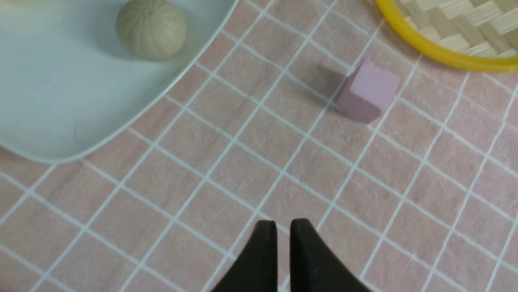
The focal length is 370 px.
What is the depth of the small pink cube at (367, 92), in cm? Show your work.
Actual size ≈ 4.8 cm
Opposite edges: (353, 118), (381, 68)
Apparent size = sqrt((381 - 353)^2 + (118 - 68)^2) = 57 px
Distance from the camera = focal length * actual size / apparent size = 370 * 4.8 / 57 = 31.2 cm
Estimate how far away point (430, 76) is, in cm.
35.3
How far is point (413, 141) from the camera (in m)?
0.33
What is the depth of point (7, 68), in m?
0.30
